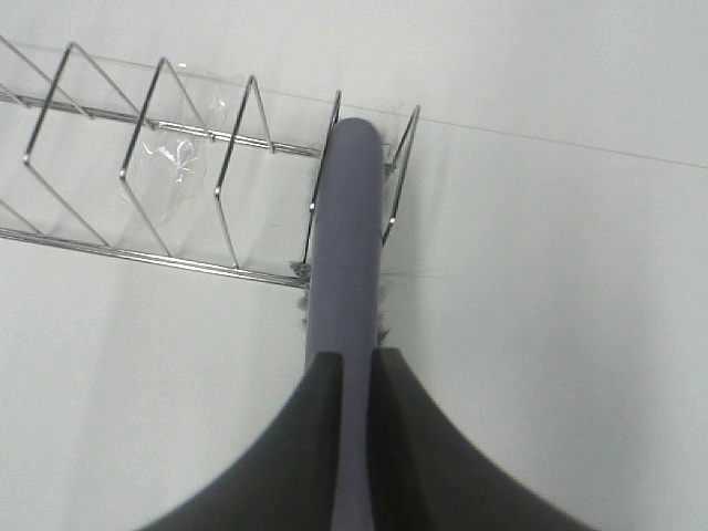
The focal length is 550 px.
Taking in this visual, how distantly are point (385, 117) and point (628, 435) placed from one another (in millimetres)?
230

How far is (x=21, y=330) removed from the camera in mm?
294

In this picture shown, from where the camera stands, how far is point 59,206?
1.028 feet

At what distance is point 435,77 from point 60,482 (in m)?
0.310

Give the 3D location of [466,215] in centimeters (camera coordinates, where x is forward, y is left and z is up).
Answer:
(33.4, -6.8, 1.9)

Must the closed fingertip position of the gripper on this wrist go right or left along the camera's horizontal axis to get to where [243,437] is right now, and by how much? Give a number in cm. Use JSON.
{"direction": "left", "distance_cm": 1.9}

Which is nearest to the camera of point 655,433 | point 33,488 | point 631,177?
point 33,488

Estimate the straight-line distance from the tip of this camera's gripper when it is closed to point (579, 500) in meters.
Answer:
0.060

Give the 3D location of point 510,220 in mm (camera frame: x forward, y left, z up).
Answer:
(335, -94, 16)

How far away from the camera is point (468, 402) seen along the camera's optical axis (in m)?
0.099

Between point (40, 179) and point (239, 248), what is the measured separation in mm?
117

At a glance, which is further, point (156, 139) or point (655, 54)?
point (655, 54)

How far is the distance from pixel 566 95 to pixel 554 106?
12mm

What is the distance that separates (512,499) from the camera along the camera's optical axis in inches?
3.14

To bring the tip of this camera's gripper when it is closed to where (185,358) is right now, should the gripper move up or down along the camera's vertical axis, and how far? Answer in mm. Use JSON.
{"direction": "down", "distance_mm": 29}

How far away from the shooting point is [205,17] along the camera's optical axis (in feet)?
1.161

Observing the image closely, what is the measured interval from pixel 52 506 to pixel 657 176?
1.268 feet

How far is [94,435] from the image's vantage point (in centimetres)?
28.4

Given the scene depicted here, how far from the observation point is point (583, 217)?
34.0 cm

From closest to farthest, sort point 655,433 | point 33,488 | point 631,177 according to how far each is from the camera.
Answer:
point 33,488
point 655,433
point 631,177

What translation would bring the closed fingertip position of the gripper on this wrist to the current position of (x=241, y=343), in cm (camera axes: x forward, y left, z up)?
(18.2, 6.2, -2.2)

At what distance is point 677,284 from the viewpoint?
13.09 inches

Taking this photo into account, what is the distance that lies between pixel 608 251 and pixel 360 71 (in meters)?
0.189

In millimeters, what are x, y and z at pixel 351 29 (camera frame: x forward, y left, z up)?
(362, 2, 141)

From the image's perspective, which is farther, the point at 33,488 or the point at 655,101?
the point at 655,101

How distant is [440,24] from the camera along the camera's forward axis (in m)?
0.369

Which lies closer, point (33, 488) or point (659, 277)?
point (33, 488)
